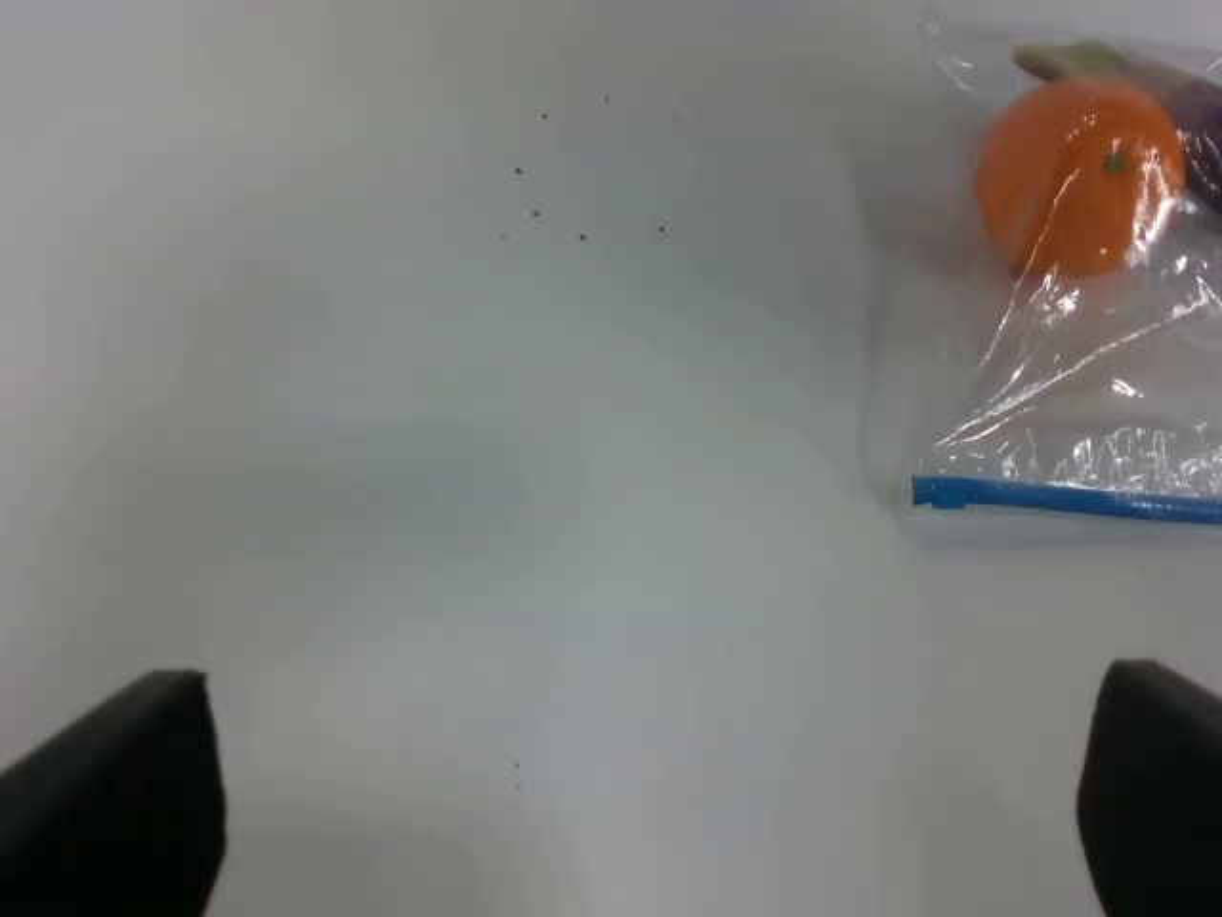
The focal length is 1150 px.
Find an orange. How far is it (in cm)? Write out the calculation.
Position in the image: (1079, 170)
Edges: (1079, 79), (1079, 276)
Apparent span = 276 - 79 = 197 px
Actual span ≈ 8.0 cm
Depth = focal length · actual span / apparent span = 1150 · 8.0 / 197 = 46.7 cm
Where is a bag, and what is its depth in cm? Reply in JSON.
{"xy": [1079, 405], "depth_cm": 47.8}
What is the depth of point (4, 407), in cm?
45.7
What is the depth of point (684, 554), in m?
0.433
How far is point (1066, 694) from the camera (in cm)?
11.2
